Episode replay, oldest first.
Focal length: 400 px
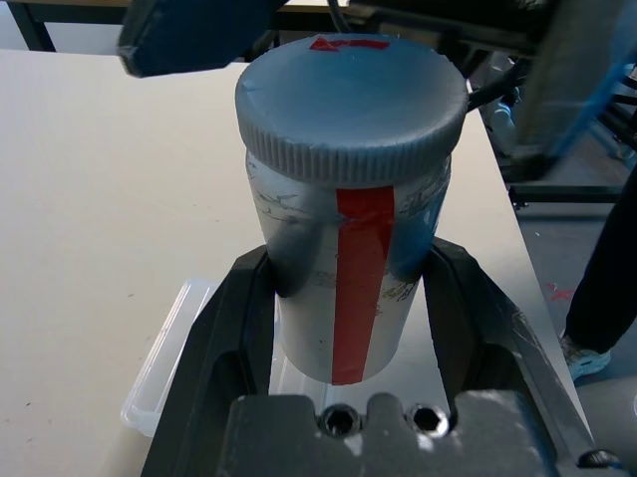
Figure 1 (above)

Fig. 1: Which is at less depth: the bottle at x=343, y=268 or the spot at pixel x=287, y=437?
Looking at the bottle at x=343, y=268 and the spot at pixel x=287, y=437, what sits nearer the lens is the spot at pixel x=287, y=437.
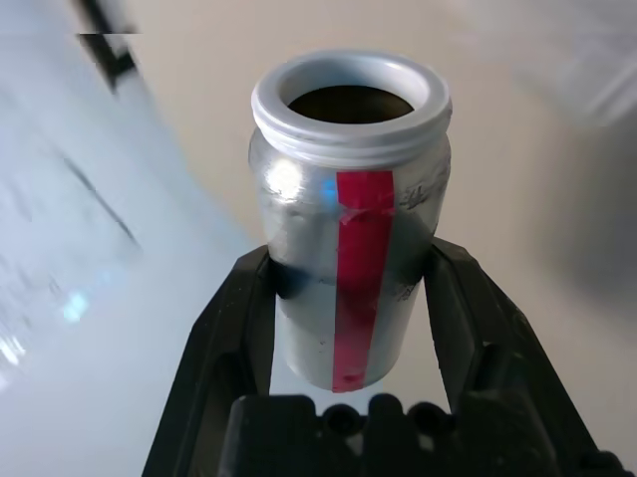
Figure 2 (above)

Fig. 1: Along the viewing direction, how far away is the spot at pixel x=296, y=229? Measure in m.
The spot at pixel x=296, y=229 lies at roughly 0.085 m from the camera.
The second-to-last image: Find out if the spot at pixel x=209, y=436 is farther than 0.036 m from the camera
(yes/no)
Yes
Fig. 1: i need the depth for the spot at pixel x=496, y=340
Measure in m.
The spot at pixel x=496, y=340 appears at a camera distance of 0.076 m.
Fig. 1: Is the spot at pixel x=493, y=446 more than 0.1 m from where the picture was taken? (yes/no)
No
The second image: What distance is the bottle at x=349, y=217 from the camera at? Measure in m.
The camera is separated from the bottle at x=349, y=217 by 0.087 m.
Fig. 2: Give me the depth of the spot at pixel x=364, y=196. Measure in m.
The depth of the spot at pixel x=364, y=196 is 0.084 m.
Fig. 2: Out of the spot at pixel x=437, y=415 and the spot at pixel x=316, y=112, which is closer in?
Between the spot at pixel x=437, y=415 and the spot at pixel x=316, y=112, the lens is nearest to the spot at pixel x=437, y=415.
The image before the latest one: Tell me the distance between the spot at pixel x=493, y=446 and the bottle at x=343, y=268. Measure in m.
As the crow flies, the spot at pixel x=493, y=446 to the bottle at x=343, y=268 is 0.046 m.
